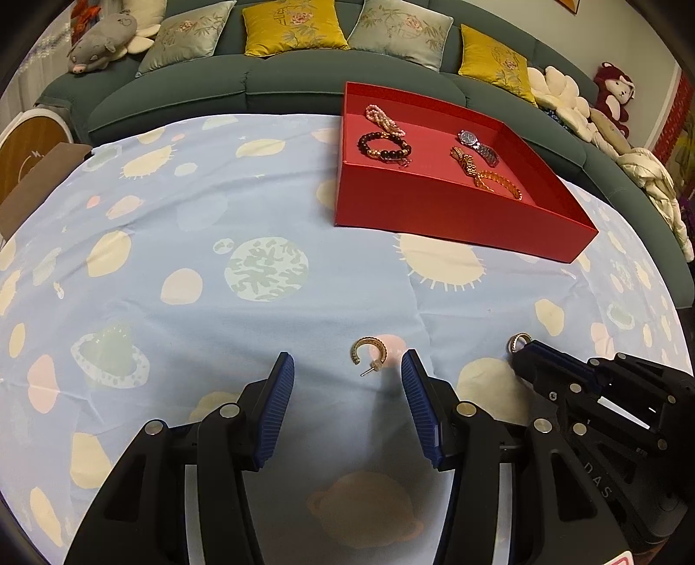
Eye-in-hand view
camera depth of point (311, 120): 28.7 cm
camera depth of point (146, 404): 10.0 cm
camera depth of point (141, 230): 16.1 cm
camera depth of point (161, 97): 53.9 cm
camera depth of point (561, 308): 17.2 cm
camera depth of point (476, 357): 14.1 cm
